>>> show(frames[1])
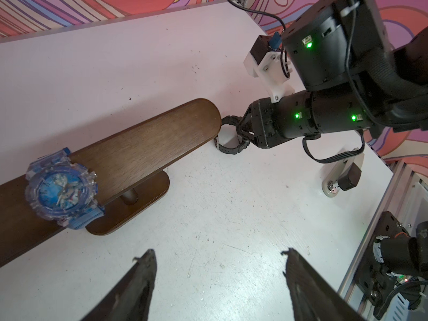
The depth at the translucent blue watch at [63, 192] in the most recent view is 128 mm.
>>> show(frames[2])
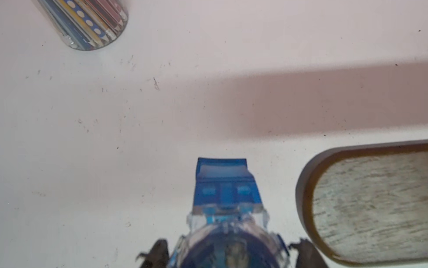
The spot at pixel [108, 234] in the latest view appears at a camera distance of 281 mm.
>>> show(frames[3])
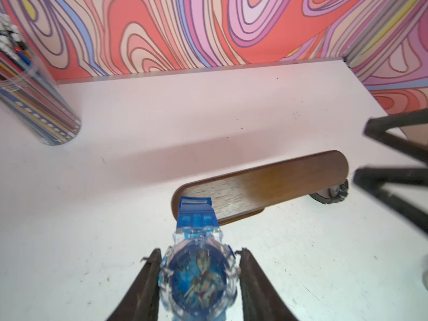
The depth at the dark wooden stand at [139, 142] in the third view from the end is 165 mm.
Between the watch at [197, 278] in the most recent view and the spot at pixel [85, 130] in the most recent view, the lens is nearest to the watch at [197, 278] in the most recent view.
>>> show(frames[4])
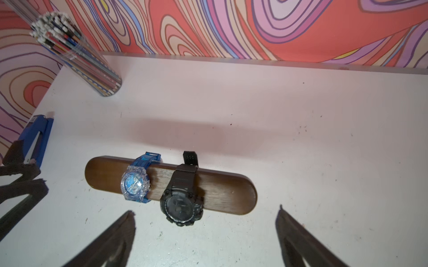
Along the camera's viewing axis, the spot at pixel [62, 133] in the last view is 440 mm out.
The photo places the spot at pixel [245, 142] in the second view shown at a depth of 300 mm.
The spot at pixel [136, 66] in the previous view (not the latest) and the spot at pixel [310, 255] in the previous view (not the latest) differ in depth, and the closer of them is the spot at pixel [310, 255] in the previous view (not the latest).
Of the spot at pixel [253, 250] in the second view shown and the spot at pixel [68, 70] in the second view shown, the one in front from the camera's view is the spot at pixel [253, 250] in the second view shown.
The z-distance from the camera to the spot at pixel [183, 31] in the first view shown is 476 mm.
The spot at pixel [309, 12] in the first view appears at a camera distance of 159 mm.
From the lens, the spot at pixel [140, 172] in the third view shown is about 350 mm away.
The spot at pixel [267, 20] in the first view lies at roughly 628 mm from the camera.
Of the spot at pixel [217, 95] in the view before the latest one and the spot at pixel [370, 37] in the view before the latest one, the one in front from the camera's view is the spot at pixel [217, 95] in the view before the latest one.
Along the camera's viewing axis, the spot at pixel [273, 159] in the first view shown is 396 mm out.
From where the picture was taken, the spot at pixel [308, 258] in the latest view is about 73 mm away.
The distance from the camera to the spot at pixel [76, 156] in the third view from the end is 307 mm.
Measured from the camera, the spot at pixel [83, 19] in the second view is 307 mm away.
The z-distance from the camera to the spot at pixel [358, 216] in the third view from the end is 124 mm.
